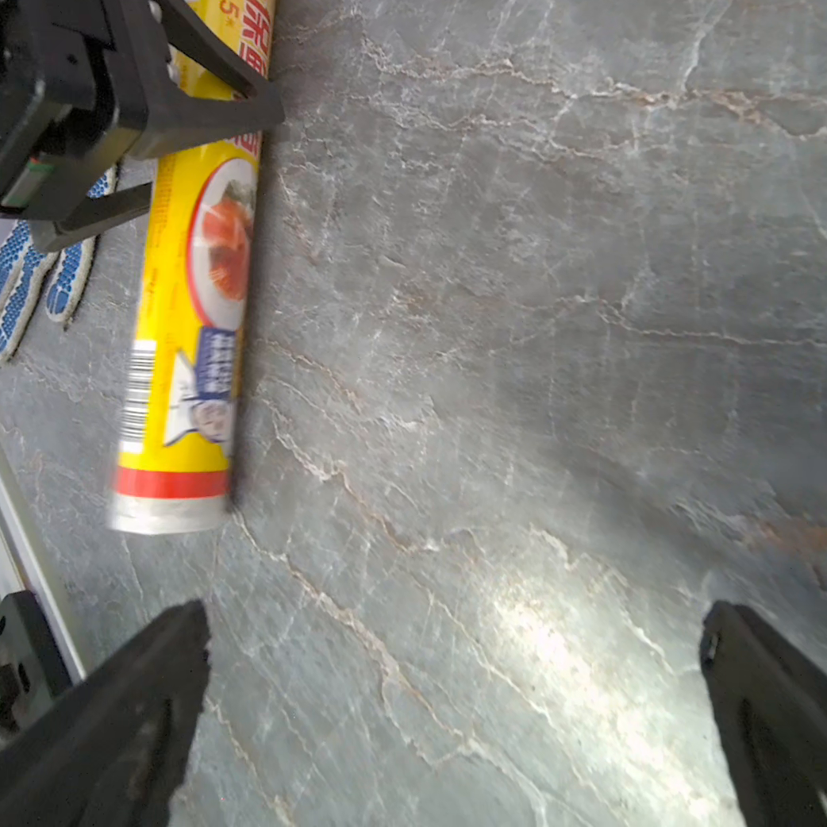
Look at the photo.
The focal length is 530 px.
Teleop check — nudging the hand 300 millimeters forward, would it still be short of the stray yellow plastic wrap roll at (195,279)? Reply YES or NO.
NO
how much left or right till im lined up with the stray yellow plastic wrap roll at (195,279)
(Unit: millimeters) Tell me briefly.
That's 99 millimeters to the left.
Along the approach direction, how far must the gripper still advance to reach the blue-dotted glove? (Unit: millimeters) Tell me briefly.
259 millimeters along the approach axis.
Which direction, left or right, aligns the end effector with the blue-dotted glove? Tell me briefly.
For the blue-dotted glove, it's left.
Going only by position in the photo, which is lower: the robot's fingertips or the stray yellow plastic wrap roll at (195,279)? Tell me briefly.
The robot's fingertips are lower in the photo.
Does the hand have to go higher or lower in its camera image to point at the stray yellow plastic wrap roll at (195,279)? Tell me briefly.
Up, as the camera sees it.
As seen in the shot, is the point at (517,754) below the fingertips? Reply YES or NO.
YES.
